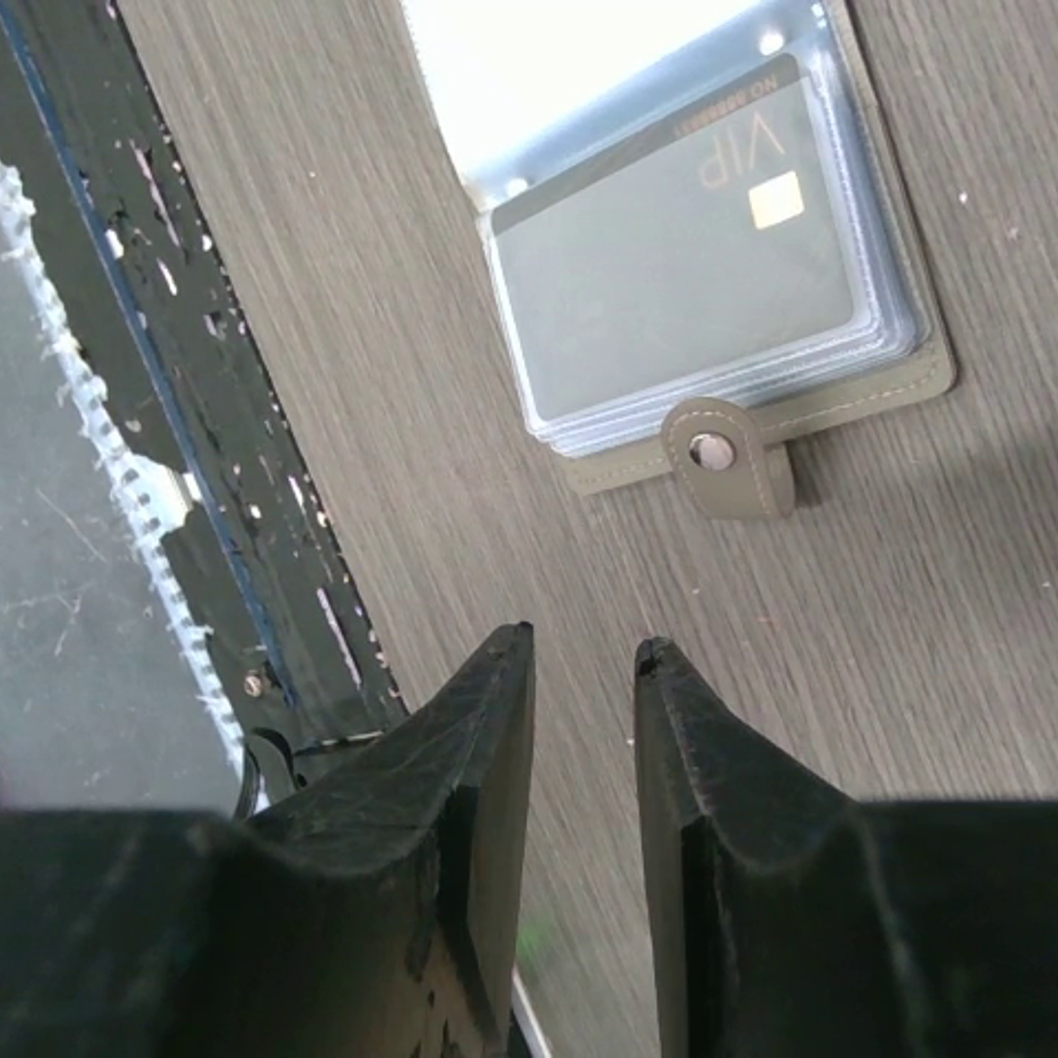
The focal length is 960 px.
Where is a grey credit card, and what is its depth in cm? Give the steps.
Pixel: (671, 247)
Opposite edges: (635, 134), (709, 370)
Size in pixels = √((709 − 635)² + (370 − 134)²) = 247 px
Real size ≈ 5.3 cm
Distance from the camera = focal length × real size ÷ size in pixels = 960 × 5.3 ÷ 247 = 20.6 cm
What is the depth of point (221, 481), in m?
0.36
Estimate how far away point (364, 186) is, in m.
0.27
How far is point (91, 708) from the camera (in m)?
0.48
